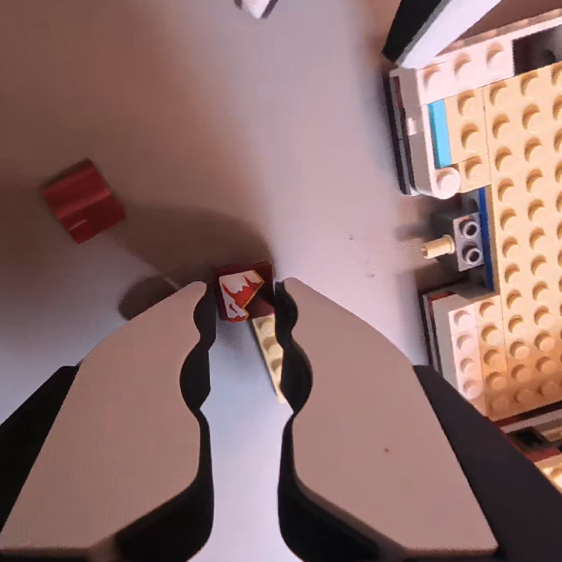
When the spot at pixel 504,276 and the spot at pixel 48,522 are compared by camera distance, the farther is the spot at pixel 504,276.
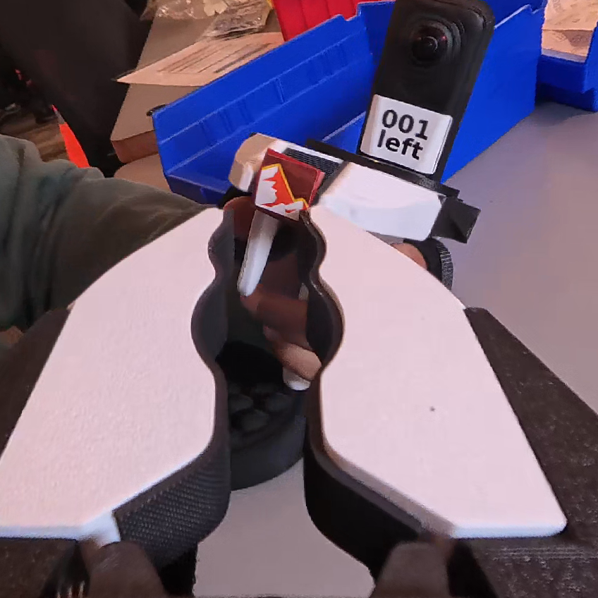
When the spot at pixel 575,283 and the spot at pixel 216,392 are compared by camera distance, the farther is the spot at pixel 575,283.
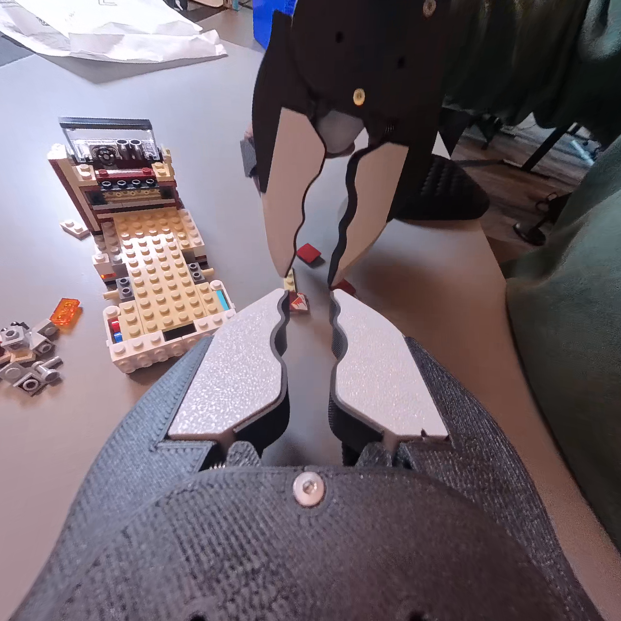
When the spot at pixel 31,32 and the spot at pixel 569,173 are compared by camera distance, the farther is the spot at pixel 569,173.
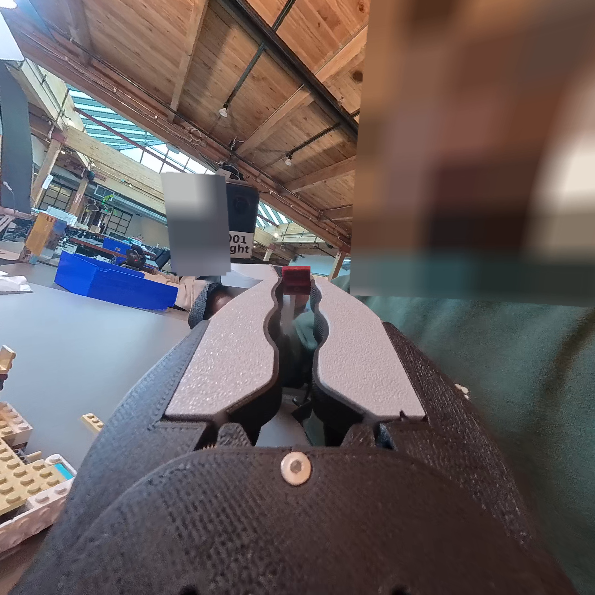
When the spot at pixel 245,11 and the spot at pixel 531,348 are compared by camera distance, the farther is the spot at pixel 245,11.
